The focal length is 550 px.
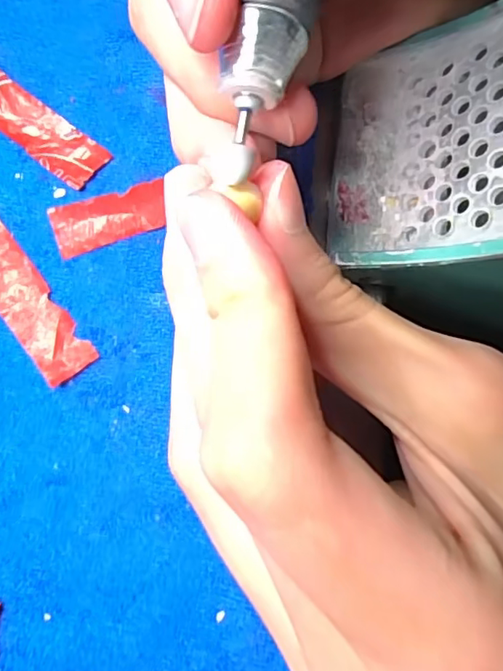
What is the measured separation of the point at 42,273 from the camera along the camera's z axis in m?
0.16

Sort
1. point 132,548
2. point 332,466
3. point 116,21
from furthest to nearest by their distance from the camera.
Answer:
point 116,21 → point 132,548 → point 332,466

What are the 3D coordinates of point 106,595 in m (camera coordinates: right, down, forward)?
(-0.038, 0.065, 0.147)

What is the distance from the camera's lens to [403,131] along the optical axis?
16.4cm

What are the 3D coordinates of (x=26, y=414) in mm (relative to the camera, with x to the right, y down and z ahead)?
(-63, 21, 153)

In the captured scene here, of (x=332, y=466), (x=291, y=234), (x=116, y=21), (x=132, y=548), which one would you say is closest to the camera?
(x=332, y=466)

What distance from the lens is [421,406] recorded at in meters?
0.11

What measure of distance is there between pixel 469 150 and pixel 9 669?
175mm

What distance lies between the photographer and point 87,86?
0.557 feet

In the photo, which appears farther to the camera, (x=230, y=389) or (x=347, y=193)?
(x=347, y=193)

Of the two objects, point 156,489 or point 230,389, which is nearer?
point 230,389

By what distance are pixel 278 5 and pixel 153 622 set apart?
0.473 ft

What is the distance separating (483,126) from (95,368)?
0.410 feet

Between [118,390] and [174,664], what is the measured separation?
69 millimetres

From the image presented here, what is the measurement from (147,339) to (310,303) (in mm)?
66

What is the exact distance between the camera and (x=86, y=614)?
14.6 cm

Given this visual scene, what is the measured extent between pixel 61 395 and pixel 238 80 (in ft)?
0.33

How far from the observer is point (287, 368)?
8.2 centimetres

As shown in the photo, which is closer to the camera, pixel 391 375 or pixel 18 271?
pixel 391 375

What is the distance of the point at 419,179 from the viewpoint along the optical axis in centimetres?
15.8

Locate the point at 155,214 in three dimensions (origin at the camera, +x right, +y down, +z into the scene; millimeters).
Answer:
(-29, -38, 162)

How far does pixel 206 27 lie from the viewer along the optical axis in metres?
0.09

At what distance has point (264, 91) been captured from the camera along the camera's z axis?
0.10m
